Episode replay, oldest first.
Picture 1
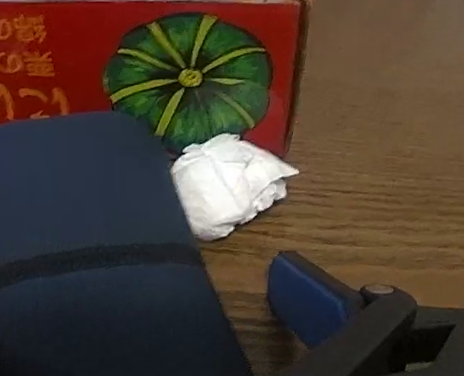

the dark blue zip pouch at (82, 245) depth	0.120m.
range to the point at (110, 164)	0.154m.
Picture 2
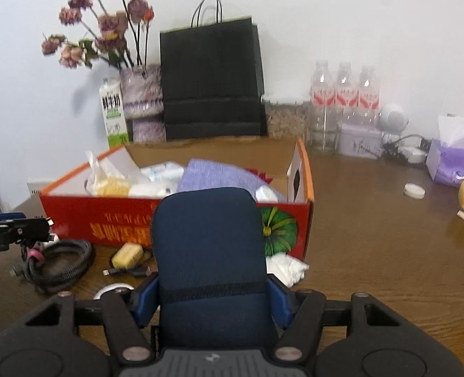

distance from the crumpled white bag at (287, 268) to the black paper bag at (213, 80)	0.518m.
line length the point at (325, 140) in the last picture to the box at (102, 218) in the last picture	0.499m.
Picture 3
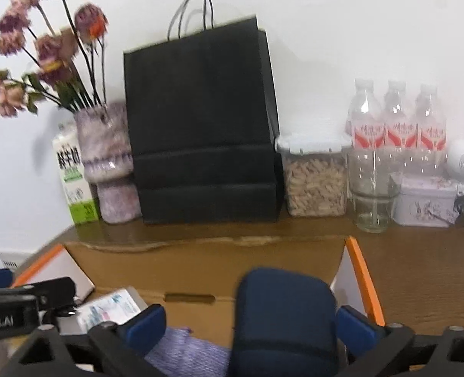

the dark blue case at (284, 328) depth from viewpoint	0.152m.
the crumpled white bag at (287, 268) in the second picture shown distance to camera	0.208m.
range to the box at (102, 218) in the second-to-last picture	0.259m.
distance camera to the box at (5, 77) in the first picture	0.180m.
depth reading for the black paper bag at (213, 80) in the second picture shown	0.596m.
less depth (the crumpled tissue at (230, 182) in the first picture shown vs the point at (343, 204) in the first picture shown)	The crumpled tissue at (230, 182) in the first picture shown.
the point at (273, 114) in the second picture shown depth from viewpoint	0.598m.
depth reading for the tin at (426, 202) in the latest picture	0.362m.
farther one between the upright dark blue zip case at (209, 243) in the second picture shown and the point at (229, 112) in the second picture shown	The point at (229, 112) in the second picture shown.
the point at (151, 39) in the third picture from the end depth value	0.167m.
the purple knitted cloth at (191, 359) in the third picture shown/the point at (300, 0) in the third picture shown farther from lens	The point at (300, 0) in the third picture shown.
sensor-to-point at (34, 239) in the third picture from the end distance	0.121m.
